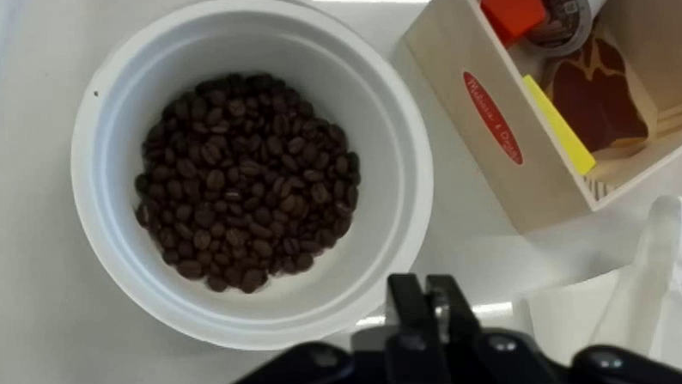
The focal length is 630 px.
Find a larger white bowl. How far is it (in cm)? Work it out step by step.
Position in the image: (236, 32)
Edges: (148, 27), (356, 319)
Apparent size = √((356 - 148)² + (319 - 27)²) = 359 px
Real size ≈ 15.1 cm
Depth = focal length · real size / apparent size = 630 · 15.1 / 359 = 26.5 cm
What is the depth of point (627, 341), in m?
0.332
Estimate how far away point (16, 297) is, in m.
0.289
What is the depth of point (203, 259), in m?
0.299
